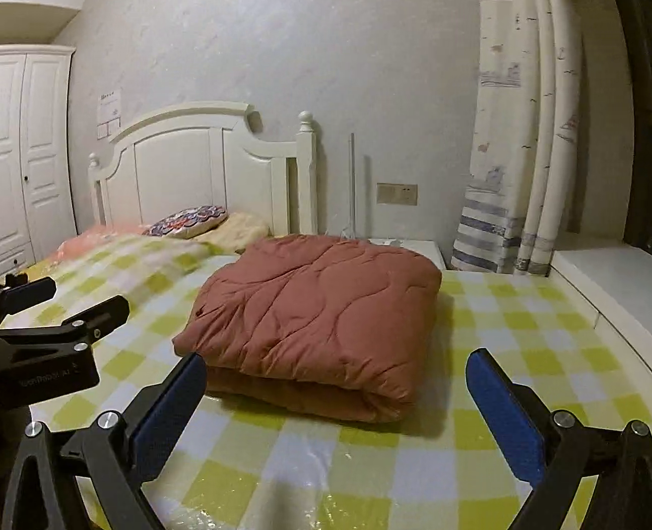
Can you tell how far point (221,96) is from the camera? Answer in cm.

135.4cm

How far is point (261,94) located from the rust-red quilted garment at (315,317)? Answer in cm.

133.1cm

Need depth of point (261,94) from the camera. Answer in cm.

130.5cm

Please compare the rust-red quilted garment at (315,317) and point (132,218) and say which is nearer to the camera.

the rust-red quilted garment at (315,317)

camera to point (247,328) distance pls
Answer in cm.

31.9cm

